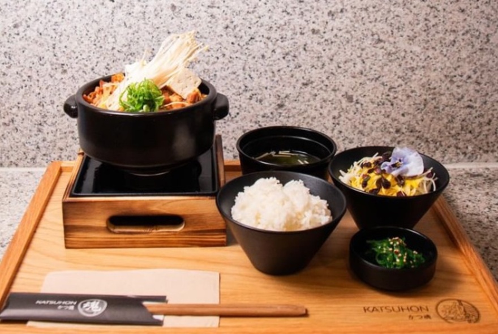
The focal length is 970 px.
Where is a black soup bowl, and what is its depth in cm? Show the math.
Pixel: (146, 131)
Edge pixels: (78, 132), (214, 130)
Size in the image = √((214 − 78)² + (132 − 130)²) = 136 px
Physical size ≈ 12.5 cm
Depth = focal length × physical size ÷ size in the image = 970 × 12.5 ÷ 136 = 89.2 cm
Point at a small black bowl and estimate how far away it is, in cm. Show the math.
Pixel: (280, 242)
Edge pixels: (227, 225), (338, 223)
Size in the image = √((338 − 227)² + (225 − 223)²) = 111 px
Physical size ≈ 10.0 cm
Depth = focal length × physical size ÷ size in the image = 970 × 10.0 ÷ 111 = 87.4 cm
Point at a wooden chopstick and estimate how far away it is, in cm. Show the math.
Pixel: (227, 309)
Edge pixels: (147, 308), (307, 311)
Size in the image = √((307 − 147)² + (311 − 308)²) = 160 px
Physical size ≈ 13.7 cm
Depth = focal length × physical size ÷ size in the image = 970 × 13.7 ÷ 160 = 83.1 cm
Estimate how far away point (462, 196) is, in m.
1.085
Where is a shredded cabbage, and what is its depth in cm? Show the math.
Pixel: (385, 180)
Edge pixels: (340, 171), (435, 185)
Size in the image = √((435 − 340)² + (185 − 171)²) = 96 px
Physical size ≈ 9.5 cm
Depth = focal length × physical size ÷ size in the image = 970 × 9.5 ÷ 96 = 96.0 cm
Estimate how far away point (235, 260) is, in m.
0.910
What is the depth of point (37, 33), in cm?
105.3
